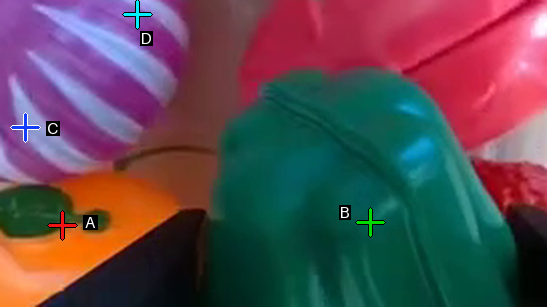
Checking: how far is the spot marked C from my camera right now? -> 11.2 cm.
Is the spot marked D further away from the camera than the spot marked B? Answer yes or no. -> Yes.
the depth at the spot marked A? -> 12.6 cm.
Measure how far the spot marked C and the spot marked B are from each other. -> 6.3 cm.
